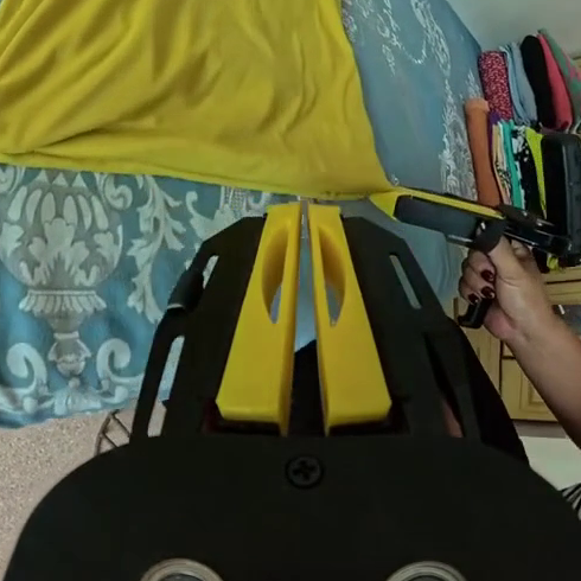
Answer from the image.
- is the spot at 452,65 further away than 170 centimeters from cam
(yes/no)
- no
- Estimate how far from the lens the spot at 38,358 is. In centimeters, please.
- about 17.2 centimeters
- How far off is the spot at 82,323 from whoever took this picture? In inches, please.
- about 7.6 inches
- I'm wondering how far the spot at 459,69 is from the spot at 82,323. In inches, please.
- about 51.7 inches
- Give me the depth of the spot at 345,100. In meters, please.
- about 0.371 meters
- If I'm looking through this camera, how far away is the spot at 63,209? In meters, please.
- about 0.187 meters
